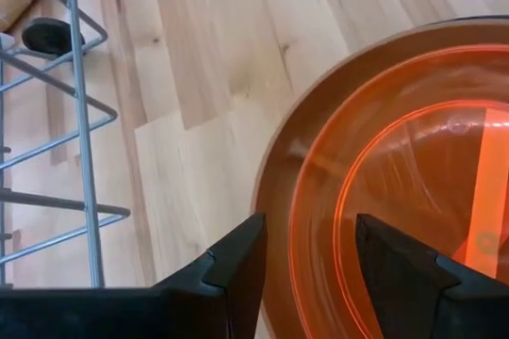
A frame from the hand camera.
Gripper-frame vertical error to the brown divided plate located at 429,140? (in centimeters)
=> 2.2 up
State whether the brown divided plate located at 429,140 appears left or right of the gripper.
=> right
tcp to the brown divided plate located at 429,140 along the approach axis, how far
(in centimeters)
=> 3.6
